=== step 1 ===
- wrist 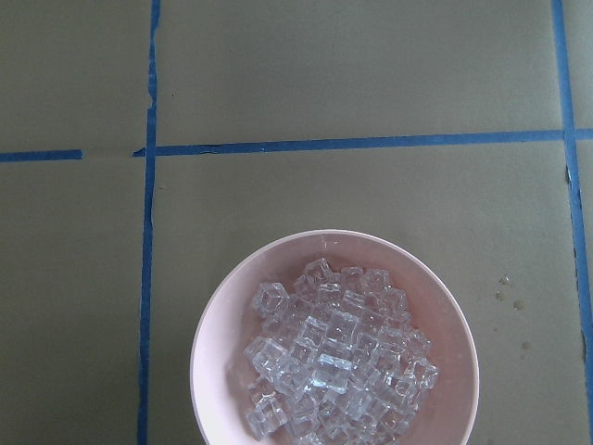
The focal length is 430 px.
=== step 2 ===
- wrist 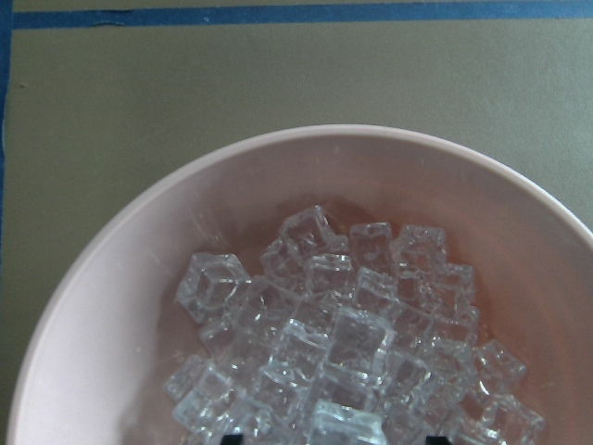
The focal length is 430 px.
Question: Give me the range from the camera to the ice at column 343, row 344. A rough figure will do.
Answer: 7in.

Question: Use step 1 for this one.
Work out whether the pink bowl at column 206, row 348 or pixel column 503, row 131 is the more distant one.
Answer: Pixel column 503, row 131 is the more distant one.

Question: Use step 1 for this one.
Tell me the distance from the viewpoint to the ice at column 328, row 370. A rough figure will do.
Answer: Estimated at 13in.

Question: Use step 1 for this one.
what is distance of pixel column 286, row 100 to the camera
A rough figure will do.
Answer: About 17in.

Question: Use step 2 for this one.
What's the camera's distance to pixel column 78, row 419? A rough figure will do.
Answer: Depth: 6in.

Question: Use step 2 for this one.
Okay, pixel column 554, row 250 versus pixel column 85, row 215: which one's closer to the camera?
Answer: The closer one is pixel column 554, row 250.

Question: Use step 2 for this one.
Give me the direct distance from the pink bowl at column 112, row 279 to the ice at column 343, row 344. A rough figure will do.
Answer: Estimated: 4in.

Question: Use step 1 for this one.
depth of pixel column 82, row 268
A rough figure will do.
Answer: 17in or so.

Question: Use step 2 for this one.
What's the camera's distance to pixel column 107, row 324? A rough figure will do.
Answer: Pixel column 107, row 324 sits about 6in away.

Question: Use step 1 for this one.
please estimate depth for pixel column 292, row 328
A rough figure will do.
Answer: The camera is 14in from pixel column 292, row 328.

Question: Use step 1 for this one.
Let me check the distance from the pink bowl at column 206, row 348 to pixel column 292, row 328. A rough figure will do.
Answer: Approximately 3in.

